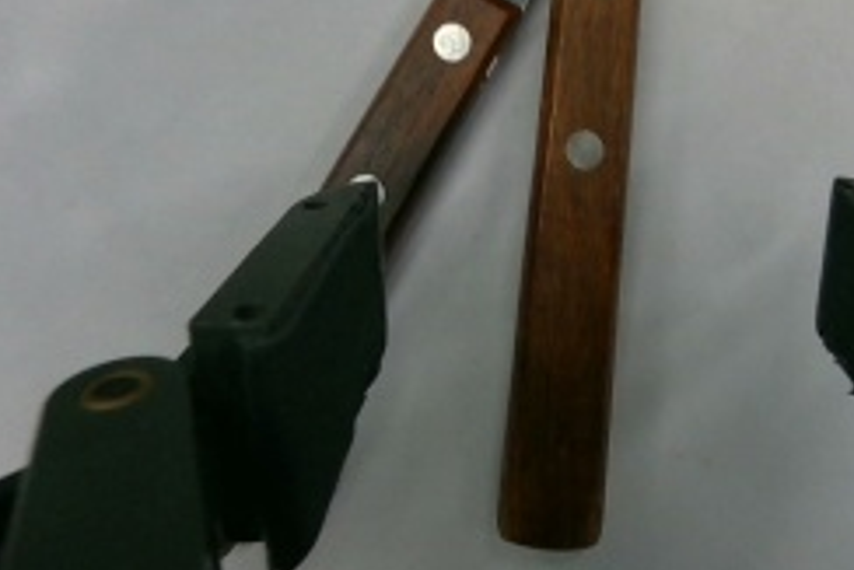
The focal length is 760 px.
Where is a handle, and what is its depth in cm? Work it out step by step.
Position in the image: (554, 484)
Edge pixels: (530, 228), (620, 237)
Apparent size = sqrt((620 - 530)**2 + (237 - 228)**2) = 90 px
Physical size ~ 1.4 cm
Depth = focal length * physical size / apparent size = 760 * 1.4 / 90 = 11.8 cm
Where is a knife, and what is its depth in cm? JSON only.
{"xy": [467, 29], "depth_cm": 11.7}
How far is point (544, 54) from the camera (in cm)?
12.6
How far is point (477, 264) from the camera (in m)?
0.125
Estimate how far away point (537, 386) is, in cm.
11.5
